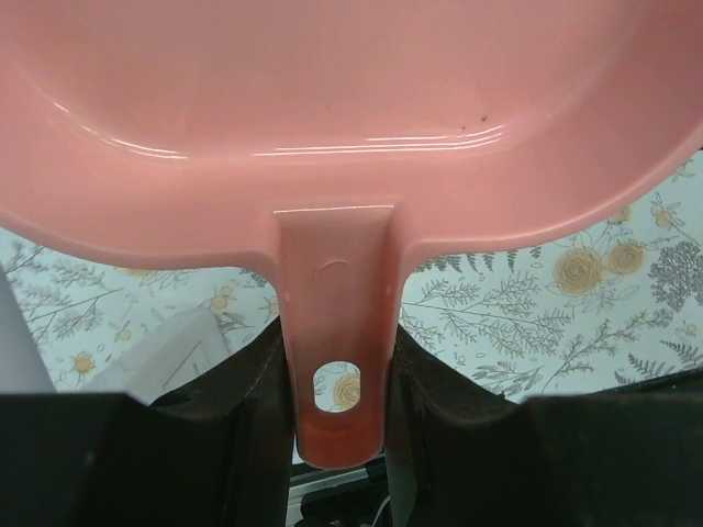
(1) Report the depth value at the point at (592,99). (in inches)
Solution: Roughly 3.5 inches from the viewpoint.
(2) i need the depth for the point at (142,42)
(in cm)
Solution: Roughly 9.1 centimetres.
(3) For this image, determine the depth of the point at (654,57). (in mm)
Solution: It's roughly 80 millimetres from the lens.
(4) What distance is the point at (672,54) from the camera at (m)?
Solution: About 0.077 metres.
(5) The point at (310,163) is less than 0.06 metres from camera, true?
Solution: no
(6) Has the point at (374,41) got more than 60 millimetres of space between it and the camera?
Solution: yes
